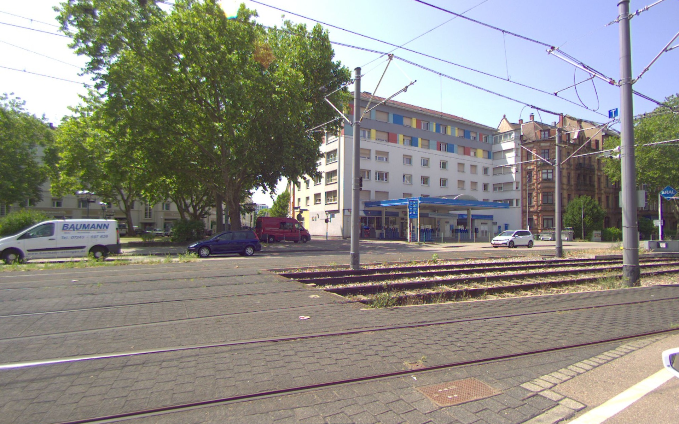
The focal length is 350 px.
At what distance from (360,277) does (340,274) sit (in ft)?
3.80

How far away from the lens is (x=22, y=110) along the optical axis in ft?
156

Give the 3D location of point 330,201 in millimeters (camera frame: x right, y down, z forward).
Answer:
(-1583, -1781, 49069)

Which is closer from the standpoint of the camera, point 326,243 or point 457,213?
point 326,243

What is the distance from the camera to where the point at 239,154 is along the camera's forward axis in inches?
1112

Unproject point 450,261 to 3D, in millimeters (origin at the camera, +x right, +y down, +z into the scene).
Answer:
(4449, 1871, 14298)

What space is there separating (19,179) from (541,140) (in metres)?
75.9

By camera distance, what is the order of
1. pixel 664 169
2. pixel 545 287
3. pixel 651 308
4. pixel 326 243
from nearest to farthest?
pixel 651 308
pixel 545 287
pixel 326 243
pixel 664 169

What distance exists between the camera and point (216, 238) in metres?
19.2

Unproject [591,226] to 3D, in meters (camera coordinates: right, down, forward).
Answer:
(36.06, 1.63, 50.40)

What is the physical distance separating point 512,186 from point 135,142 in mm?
56040

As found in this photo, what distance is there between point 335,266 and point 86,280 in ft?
24.8

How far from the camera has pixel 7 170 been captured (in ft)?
137

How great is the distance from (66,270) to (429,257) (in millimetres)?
13583

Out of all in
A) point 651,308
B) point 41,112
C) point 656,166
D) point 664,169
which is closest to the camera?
point 651,308

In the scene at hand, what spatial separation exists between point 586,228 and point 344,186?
35.6 meters

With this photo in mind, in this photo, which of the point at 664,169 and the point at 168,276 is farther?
the point at 664,169

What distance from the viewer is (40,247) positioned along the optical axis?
15161 millimetres

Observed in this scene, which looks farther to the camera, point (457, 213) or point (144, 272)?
point (457, 213)

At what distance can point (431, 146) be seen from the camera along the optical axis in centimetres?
5549

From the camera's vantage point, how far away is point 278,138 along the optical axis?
78.8 ft

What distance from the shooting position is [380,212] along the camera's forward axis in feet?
164

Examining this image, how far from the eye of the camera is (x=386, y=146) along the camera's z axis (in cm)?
5085
